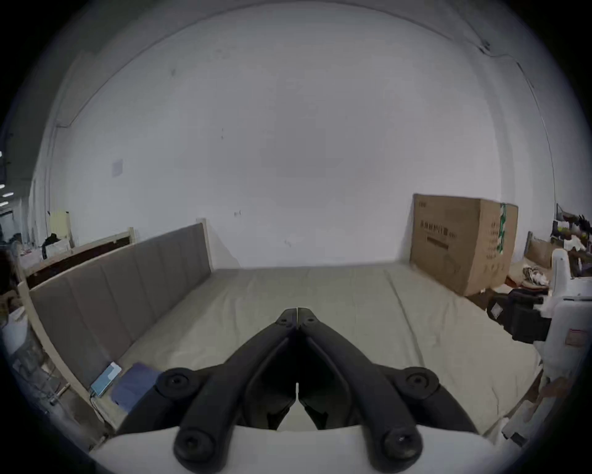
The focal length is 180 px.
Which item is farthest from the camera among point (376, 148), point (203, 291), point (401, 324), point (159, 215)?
point (159, 215)

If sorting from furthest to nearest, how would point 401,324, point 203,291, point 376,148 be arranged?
point 376,148 → point 203,291 → point 401,324

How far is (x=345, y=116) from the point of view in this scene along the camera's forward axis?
0.965m

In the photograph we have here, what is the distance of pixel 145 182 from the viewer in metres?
1.088

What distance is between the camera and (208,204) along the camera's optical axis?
1.126 meters

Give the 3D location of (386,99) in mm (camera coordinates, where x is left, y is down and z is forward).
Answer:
(-654, -1004, 906)

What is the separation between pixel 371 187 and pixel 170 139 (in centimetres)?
156.3

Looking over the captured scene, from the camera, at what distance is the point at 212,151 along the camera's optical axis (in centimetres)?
103.9

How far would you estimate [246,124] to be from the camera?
99.3 centimetres

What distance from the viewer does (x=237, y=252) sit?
1.199 metres

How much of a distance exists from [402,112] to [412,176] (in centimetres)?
50.1

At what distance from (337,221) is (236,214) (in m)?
0.674

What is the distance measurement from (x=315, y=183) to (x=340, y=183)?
15.9 centimetres

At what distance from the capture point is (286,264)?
3.961 ft

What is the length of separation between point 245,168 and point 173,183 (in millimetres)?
606

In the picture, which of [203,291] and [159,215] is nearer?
[203,291]

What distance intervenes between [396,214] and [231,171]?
1178 mm

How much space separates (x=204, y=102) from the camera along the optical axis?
37.11 inches

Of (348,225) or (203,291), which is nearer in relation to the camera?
(203,291)

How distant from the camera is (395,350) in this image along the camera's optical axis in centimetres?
42.5

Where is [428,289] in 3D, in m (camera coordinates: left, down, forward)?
(-0.692, 0.273, 0.726)

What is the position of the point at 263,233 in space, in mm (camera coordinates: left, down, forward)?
(220, -28, 1164)
